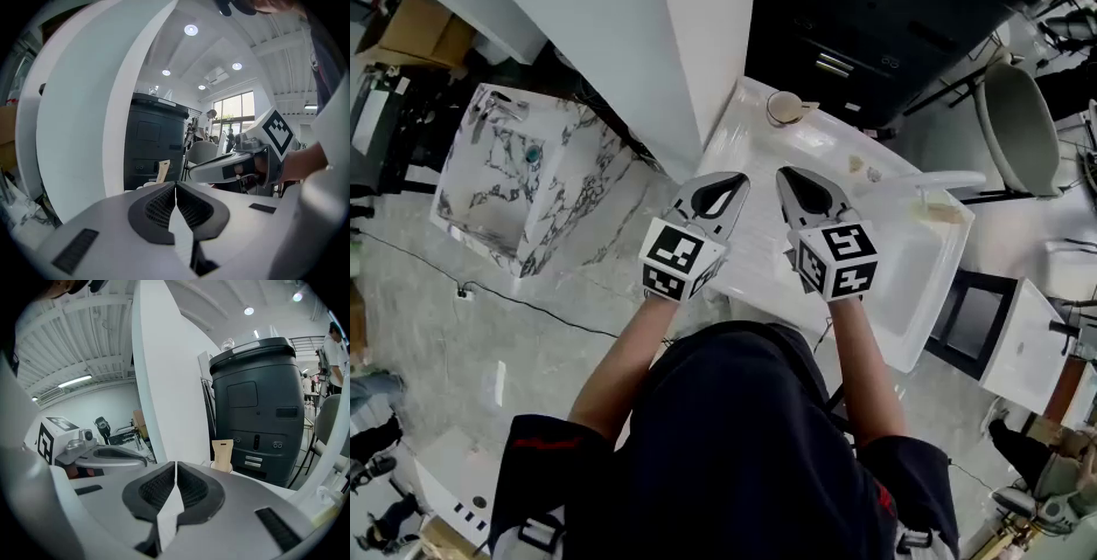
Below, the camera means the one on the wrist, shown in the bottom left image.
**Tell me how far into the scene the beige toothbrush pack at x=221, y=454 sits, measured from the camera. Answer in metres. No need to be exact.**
I'd say 0.18 metres.

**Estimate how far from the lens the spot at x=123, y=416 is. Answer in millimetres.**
2905 millimetres, roughly.

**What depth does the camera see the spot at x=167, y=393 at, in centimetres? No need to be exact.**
Its depth is about 26 centimetres.

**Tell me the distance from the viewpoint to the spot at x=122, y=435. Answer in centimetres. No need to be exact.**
Maybe 114 centimetres.

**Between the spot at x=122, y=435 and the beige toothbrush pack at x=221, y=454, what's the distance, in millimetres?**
1349 millimetres or so.

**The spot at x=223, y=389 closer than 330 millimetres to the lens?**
no

